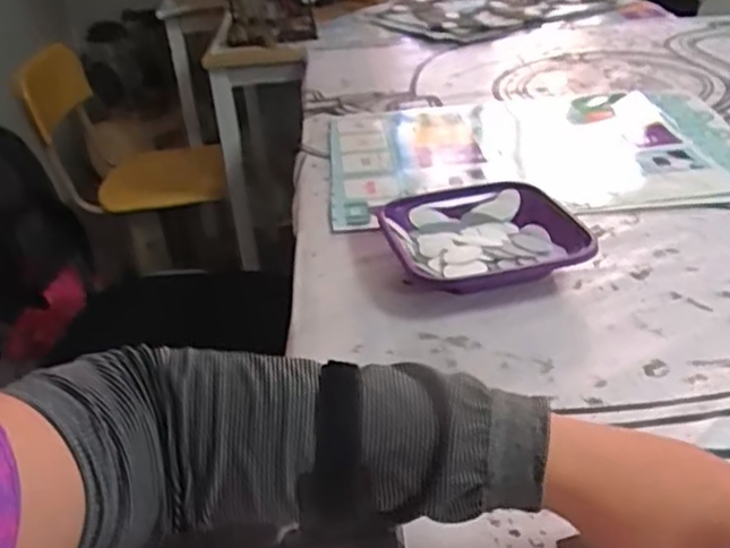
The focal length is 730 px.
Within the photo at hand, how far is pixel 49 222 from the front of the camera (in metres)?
1.177

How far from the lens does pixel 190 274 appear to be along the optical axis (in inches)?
58.46

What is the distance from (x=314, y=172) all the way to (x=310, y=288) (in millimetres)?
330

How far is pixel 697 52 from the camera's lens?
149.6cm

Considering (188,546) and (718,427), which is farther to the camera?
(188,546)

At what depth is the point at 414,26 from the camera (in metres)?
1.783

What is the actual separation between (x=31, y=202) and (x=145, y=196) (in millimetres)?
752

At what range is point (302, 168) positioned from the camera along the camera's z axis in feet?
3.449

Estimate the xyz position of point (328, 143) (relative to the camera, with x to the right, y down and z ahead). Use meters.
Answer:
(-0.056, -0.201, 1.118)

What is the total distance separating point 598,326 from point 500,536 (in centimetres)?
26.1

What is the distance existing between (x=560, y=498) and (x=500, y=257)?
0.384 meters

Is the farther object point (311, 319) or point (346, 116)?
point (346, 116)

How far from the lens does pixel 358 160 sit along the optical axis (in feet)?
3.398

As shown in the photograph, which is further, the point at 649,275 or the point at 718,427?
the point at 649,275

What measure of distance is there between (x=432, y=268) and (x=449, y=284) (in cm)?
2.4

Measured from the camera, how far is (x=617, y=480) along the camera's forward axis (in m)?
0.362

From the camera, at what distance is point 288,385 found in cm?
37.8

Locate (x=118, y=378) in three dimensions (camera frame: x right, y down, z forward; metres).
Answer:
(-0.123, 0.052, 0.360)

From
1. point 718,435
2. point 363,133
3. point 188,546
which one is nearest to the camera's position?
point 718,435

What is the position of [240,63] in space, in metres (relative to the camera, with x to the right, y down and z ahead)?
(-0.288, -0.486, 1.680)

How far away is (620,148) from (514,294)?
0.728 meters

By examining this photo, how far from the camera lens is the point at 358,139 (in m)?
1.102

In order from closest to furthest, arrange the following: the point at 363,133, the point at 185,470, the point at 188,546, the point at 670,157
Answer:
the point at 185,470
the point at 670,157
the point at 363,133
the point at 188,546
